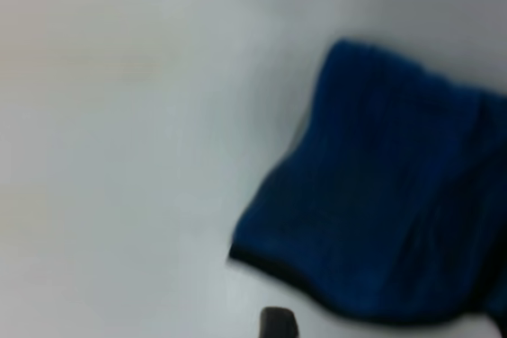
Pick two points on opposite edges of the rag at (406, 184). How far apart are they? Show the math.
Actual span ≈ 10.7 cm
Opposite edges: (355, 319), (446, 80)
Apparent span = √((446 − 355)² + (319 − 80)²) = 256 px
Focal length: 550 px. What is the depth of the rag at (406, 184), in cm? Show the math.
Depth = focal length × actual span / apparent span = 550 × 10.7 / 256 = 23.0 cm
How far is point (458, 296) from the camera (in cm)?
23.4
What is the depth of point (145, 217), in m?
0.23
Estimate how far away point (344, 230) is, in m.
0.22
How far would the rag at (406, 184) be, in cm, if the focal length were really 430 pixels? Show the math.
Depth = focal length × actual span / apparent span = 430 × 10.7 / 256 = 18.0 cm
